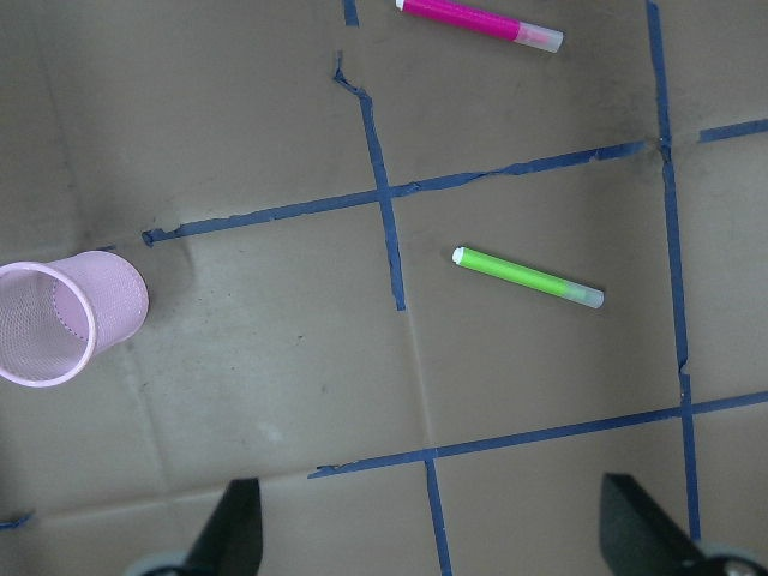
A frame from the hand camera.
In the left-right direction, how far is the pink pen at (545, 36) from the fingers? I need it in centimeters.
11.2 centimeters to the right

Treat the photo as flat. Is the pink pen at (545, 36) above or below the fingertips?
above

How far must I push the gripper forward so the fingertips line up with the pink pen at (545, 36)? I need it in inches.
11.7 inches

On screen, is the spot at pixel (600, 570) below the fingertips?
yes

